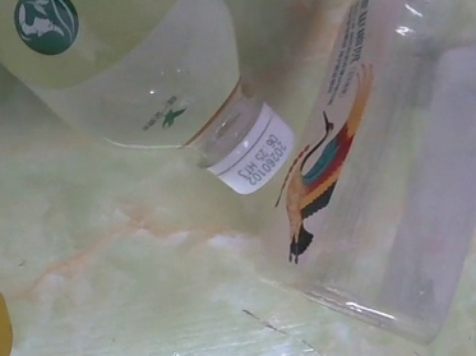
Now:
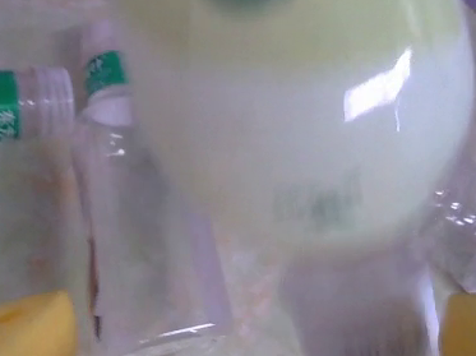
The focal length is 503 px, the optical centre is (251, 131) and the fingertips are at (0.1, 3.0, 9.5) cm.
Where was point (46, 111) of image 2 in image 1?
out of view
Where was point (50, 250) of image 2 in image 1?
[269, 91]
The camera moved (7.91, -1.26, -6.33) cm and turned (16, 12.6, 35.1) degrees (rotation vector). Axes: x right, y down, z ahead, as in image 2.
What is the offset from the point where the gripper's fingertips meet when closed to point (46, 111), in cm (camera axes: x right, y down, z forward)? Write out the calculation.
Match in image 1: out of view, so can't triangulate
Depth by eye ≈ 27.0 cm
Right of the camera = (x - centre x) × depth / focal length = (46 - 251) × 27.0 / 503 = -11.0 cm
Down from the camera = (y - centre y) × depth / focal length = (111 - 131) × 27.0 / 503 = -1.1 cm
From the fingertips = (right, down, depth) - fingertips = (-11.0, -1.1, 27.0) - (0.1, 3.0, 9.5) = (-11.1, -4.1, 17.5) cm
Between the fingers? no
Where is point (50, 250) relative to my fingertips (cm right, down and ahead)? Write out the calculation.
Match in image 1: (269, 91)
Lens distortion: small
With the camera's turn undone = (269, 91) rotated by (-16, -12.6, -35.1) degrees = (179, 256)
Parallax in x = 179 - 50 = 129 px
Pixels from centre = 179 - 251 = -72 px
Depth = (focal length × move right - pixels from centre × move ahead) / parallax = (503 × 7.91 - (-72) × (-6.33)) / 129 = (3978.73 - 455.76) / 129 = 3522.97 / 129 = 27.3 cm
Right of the camera = (x - centre x) × depth / focal length = (50 - 251) × 27.3 / 503 = -10.9 cm
Down from the camera = (y - centre y) × depth / focal length = (250 - 131) × 27.3 / 503 = 6.5 cm
From the fingertips = (right, down, depth) - fingertips = (-10.9, 6.5, 27.3) - (0.1, 3.0, 9.5) = (-11.0, 3.5, 17.8) cm
Between the fingers? no
